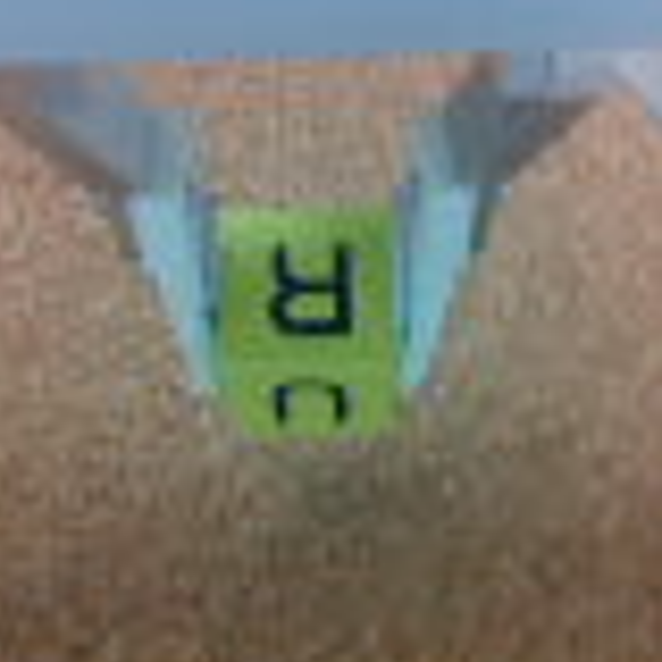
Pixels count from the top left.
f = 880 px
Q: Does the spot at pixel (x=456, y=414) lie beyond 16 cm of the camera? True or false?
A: true
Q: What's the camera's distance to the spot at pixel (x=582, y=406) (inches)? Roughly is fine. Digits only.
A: 11
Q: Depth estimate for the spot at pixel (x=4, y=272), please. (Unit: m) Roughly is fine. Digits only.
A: 0.28
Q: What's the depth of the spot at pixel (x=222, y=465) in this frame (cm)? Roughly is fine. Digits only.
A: 26
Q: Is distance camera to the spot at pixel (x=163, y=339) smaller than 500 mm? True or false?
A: true
